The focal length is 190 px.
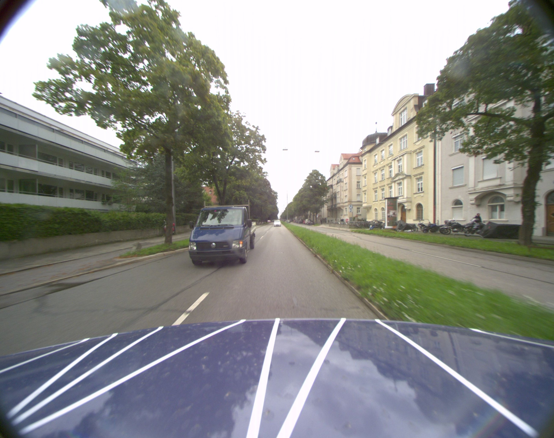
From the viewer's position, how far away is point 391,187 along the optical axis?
34.2 metres

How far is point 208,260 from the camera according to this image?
20.2ft

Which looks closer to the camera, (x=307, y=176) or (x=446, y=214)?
(x=446, y=214)

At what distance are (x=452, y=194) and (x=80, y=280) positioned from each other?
3040 centimetres

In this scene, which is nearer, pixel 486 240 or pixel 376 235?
pixel 486 240

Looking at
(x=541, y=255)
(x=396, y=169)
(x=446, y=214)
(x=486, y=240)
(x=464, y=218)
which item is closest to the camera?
(x=541, y=255)

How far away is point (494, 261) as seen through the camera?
7978 mm

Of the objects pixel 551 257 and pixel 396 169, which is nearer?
pixel 551 257

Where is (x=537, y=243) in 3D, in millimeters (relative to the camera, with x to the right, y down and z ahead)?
(15652, 1344, 11738)

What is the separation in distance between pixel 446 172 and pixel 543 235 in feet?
34.6

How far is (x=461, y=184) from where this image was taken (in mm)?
20927

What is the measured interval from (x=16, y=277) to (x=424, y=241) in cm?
1927

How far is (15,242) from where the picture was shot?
7.70 m

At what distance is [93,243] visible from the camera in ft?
36.1

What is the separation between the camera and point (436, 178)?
2389 cm

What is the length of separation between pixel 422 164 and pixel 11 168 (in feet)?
135

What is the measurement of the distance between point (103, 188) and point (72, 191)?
242 cm

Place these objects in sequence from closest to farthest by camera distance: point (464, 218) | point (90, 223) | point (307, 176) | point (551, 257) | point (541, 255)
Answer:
point (551, 257)
point (541, 255)
point (90, 223)
point (464, 218)
point (307, 176)

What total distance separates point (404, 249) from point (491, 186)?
47.0 ft

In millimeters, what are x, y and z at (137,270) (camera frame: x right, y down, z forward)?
(-5067, 1763, 7013)

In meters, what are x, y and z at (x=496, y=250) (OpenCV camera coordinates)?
(10.17, 1.36, 9.05)

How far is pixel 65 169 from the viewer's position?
56.8ft

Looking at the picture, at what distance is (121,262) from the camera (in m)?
7.82
